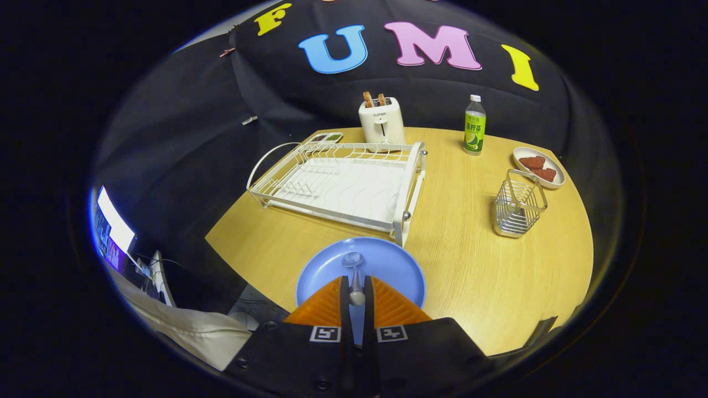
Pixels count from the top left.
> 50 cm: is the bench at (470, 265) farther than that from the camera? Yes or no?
No.
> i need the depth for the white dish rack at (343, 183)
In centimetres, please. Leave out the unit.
45
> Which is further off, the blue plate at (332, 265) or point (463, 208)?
point (463, 208)
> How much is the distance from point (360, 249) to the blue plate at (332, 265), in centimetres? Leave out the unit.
6
